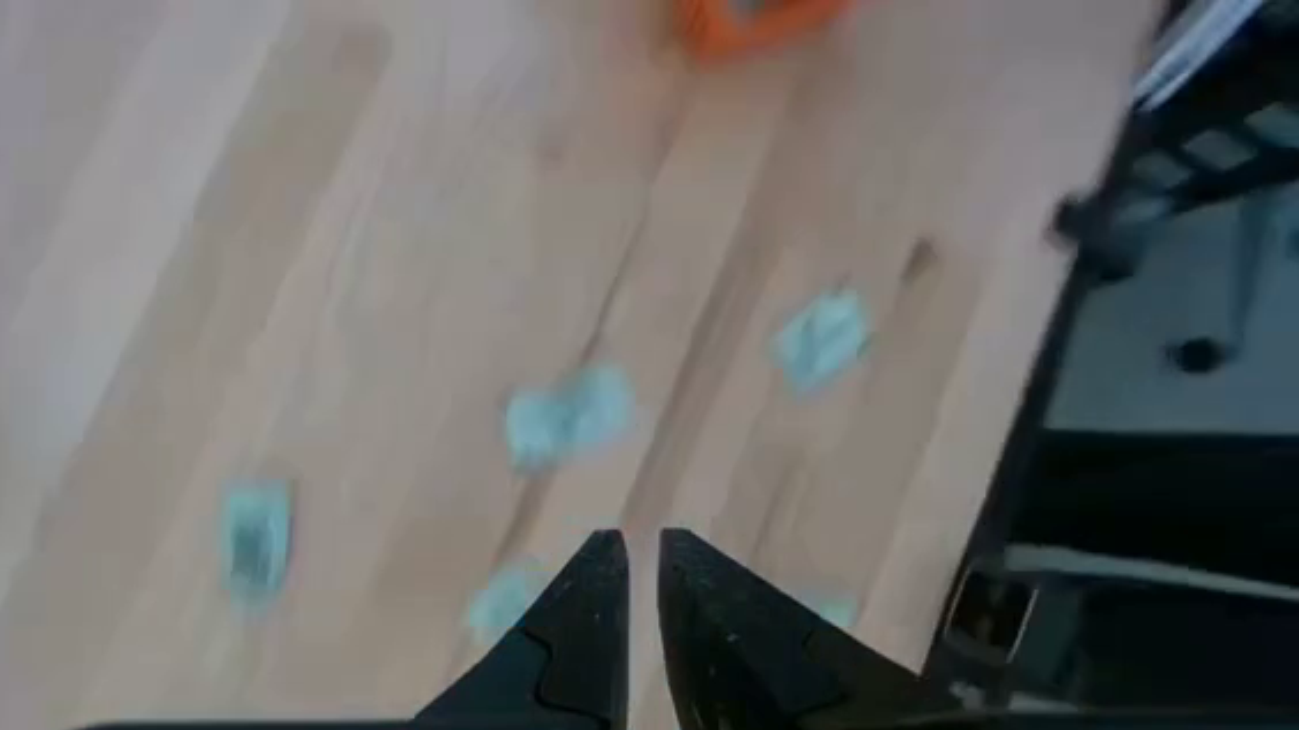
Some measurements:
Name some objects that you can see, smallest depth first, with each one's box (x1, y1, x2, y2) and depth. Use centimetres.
green object: [221, 481, 293, 606], 33.3 cm
green object: [504, 364, 633, 472], 36.2 cm
light blue crumpled paper: [772, 288, 871, 396], 38.8 cm

